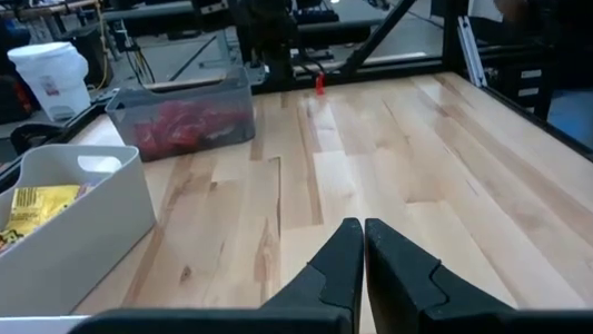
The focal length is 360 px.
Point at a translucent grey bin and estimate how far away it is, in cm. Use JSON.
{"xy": [183, 121], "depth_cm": 49.6}
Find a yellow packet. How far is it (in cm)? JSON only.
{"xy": [41, 202], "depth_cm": 35.5}
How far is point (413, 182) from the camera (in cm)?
41.2
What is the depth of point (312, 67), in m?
0.751
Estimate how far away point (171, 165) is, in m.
0.498
